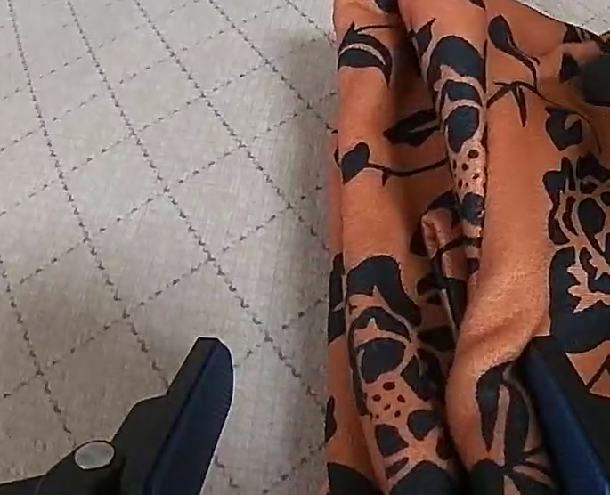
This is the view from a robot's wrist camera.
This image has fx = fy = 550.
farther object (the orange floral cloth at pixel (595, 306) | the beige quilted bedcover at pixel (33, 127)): the beige quilted bedcover
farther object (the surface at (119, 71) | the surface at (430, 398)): the surface at (119, 71)
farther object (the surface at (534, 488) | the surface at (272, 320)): the surface at (272, 320)
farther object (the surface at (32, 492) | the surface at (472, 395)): the surface at (472, 395)
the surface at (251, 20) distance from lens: 25.6cm
